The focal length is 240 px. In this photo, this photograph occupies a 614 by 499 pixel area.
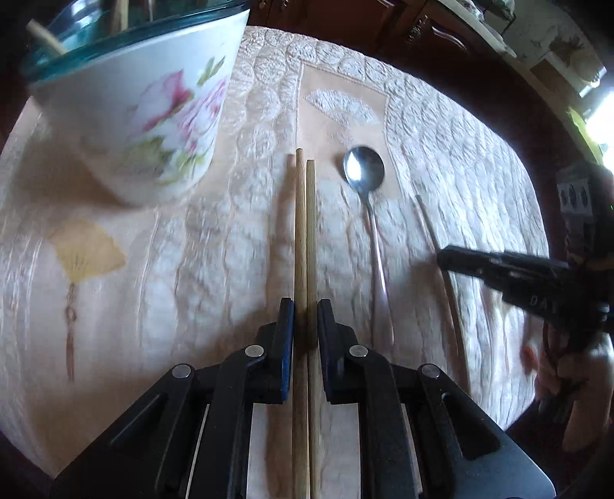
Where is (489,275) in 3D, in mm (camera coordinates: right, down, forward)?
(125, 16, 122)

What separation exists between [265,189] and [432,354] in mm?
170

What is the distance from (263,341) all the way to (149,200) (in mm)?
109

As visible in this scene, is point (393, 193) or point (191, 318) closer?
point (191, 318)

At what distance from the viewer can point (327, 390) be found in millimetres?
69

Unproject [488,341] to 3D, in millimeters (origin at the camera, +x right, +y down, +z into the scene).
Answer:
(183, 90, 168)

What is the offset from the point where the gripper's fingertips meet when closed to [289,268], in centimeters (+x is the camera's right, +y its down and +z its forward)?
(-0.8, -2.5, 0.8)

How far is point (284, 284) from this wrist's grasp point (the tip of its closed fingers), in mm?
19

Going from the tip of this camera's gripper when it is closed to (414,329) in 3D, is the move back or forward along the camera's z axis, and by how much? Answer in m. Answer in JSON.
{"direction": "forward", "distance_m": 0.020}

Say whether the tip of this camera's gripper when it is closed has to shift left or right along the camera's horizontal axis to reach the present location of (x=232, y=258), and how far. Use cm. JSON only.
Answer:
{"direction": "left", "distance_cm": 4.0}

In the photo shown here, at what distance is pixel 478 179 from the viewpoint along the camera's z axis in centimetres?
25.2

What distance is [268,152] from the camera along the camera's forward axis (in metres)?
0.16

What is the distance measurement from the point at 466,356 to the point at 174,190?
0.843ft

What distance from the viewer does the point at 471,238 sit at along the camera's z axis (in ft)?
0.68

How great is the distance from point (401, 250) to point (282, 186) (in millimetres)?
100

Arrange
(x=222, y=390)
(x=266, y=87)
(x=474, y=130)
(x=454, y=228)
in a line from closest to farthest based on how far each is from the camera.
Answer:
(x=222, y=390) → (x=266, y=87) → (x=454, y=228) → (x=474, y=130)

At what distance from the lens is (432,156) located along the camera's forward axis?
0.23 metres

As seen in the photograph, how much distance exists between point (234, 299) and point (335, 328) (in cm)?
5.9

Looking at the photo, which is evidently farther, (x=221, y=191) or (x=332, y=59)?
(x=332, y=59)

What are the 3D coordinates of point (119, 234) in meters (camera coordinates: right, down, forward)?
(-0.113, -0.010, 0.113)

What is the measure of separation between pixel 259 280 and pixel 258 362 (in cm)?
6.2

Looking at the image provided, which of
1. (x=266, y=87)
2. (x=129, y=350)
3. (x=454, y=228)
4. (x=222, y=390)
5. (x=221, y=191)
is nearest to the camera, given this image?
(x=222, y=390)

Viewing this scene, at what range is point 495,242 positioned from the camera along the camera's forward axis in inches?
8.86

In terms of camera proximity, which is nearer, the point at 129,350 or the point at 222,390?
the point at 222,390

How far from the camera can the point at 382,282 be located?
15.5 centimetres

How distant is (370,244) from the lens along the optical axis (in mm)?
163

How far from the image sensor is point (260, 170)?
0.16 m
